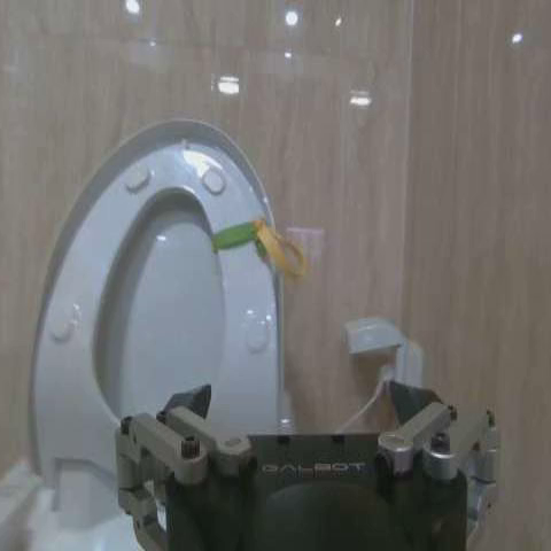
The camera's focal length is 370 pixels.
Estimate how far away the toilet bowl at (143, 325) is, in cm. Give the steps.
Actual size ≈ 37.2 cm
Edge pixels: (38, 325), (279, 325)
Apparent size = 279 - 38 = 241 px
Depth = focal length * actual size / apparent size = 370 * 37.2 / 241 = 57.1 cm
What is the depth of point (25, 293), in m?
0.871
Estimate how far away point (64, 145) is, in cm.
88.6
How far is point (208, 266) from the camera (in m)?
0.641
